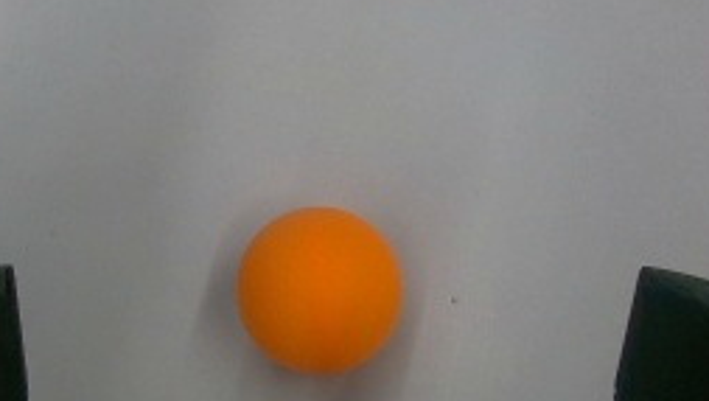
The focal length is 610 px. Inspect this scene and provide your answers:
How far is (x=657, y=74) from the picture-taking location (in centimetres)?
19.3

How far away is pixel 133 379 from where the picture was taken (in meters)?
0.169

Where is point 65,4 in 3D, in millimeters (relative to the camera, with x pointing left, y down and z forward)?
(98, -67, 200)

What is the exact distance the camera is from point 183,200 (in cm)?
18.3

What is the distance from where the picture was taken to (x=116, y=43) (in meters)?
0.196

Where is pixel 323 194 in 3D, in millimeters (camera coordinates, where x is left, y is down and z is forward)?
(10, -1, 183)

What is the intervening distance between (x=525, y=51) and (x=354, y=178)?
64 mm

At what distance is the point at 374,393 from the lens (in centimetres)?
16.9

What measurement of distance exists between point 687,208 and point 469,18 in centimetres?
8.3

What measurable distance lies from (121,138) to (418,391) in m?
0.118

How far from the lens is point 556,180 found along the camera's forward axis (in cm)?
18.5

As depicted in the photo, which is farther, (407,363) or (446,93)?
(446,93)

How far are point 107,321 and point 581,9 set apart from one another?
171 mm

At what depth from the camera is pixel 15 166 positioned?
7.29 inches

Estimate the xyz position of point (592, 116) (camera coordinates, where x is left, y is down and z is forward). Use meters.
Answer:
(-0.068, -0.024, 0.190)

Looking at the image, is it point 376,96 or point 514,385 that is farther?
point 376,96

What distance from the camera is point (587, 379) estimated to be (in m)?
0.171

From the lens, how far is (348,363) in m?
0.145

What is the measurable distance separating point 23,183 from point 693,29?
208mm

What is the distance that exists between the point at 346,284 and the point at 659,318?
0.068m

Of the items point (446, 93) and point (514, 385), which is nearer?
point (514, 385)
